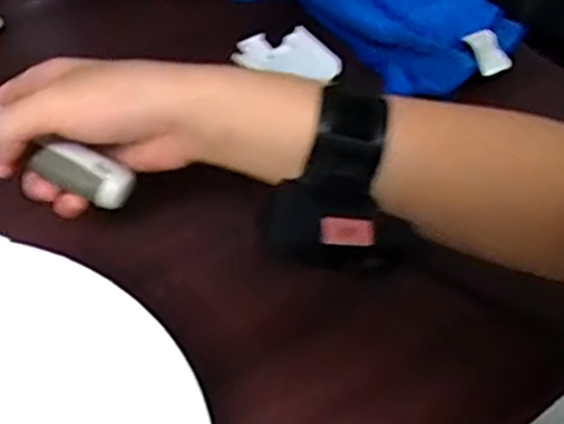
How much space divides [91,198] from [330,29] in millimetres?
330

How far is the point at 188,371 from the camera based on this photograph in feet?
0.988

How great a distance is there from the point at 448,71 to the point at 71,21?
1.148ft

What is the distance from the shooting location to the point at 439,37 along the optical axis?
0.565 meters

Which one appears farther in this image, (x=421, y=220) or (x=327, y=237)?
(x=421, y=220)

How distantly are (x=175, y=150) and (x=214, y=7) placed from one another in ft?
1.141

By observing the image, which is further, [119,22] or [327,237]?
[119,22]

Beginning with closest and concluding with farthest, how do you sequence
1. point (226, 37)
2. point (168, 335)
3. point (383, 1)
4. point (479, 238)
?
point (168, 335)
point (479, 238)
point (383, 1)
point (226, 37)

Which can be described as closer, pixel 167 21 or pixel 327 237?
pixel 327 237

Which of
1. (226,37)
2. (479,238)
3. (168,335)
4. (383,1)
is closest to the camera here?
(168,335)

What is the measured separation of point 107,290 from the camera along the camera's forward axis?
1.048ft

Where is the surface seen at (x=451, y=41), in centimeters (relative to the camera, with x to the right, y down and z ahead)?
(13.9, -14.0, 56.4)

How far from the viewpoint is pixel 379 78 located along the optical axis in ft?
1.838

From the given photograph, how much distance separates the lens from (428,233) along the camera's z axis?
35.7 centimetres

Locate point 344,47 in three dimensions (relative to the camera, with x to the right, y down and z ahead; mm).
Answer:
(54, -141, 583)

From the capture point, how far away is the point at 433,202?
34.4cm

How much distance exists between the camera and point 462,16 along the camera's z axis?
0.582 metres

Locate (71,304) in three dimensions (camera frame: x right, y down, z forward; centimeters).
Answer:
(-9.8, 4.3, 31.5)

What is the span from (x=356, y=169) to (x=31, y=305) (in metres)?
0.167

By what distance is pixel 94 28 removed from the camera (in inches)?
25.06

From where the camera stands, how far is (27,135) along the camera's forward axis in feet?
1.050

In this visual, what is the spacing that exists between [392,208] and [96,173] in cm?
15.3

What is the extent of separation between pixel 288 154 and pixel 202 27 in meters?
0.367
